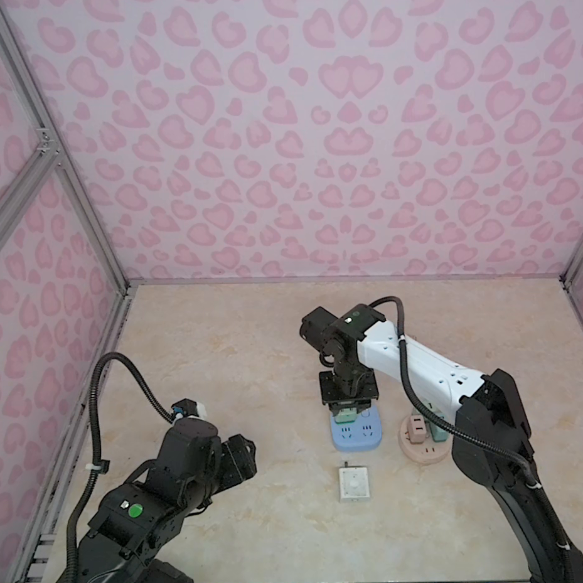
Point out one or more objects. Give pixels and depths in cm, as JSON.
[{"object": "white square plug adapter", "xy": [353, 482], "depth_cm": 86.2}, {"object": "diagonal aluminium frame bar", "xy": [5, 211], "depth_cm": 79.6}]
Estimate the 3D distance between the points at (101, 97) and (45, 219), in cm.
26.9
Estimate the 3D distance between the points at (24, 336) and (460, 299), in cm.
97.0
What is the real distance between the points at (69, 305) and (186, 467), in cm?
65.1
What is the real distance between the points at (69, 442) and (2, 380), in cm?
22.5
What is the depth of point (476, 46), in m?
0.846
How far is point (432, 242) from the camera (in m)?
1.185
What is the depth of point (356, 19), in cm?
82.1
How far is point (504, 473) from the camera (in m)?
0.588
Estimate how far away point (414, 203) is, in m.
1.099
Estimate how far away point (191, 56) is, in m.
0.856
